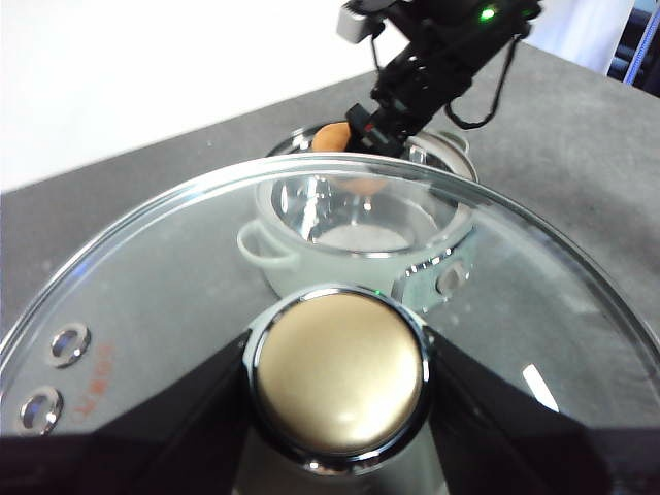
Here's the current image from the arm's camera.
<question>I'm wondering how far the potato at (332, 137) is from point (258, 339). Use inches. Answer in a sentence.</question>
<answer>Measured in 3D, the distance from point (258, 339) to the potato at (332, 137) is 15.4 inches.</answer>
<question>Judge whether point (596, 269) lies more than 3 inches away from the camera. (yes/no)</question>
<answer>yes</answer>
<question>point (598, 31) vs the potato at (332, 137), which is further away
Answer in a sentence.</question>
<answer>Of point (598, 31) and the potato at (332, 137), the one sitting further away is point (598, 31).</answer>
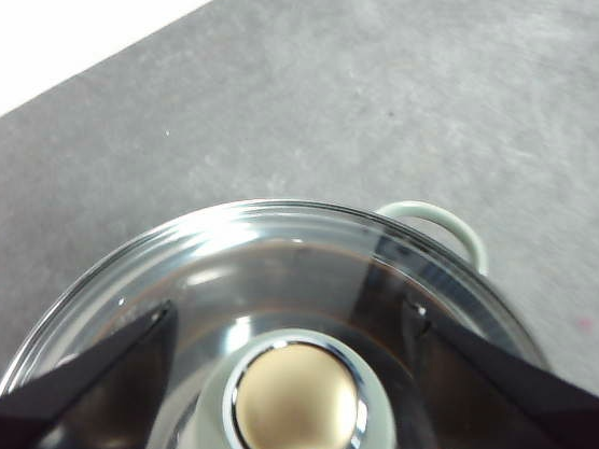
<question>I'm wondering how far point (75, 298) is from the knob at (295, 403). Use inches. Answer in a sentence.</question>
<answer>Measured in 3D, the distance from the knob at (295, 403) to point (75, 298) is 5.1 inches.</answer>
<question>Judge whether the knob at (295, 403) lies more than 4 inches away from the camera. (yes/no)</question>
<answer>yes</answer>
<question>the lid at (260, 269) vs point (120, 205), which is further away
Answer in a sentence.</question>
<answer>Of the lid at (260, 269) and point (120, 205), the one sitting further away is point (120, 205).</answer>
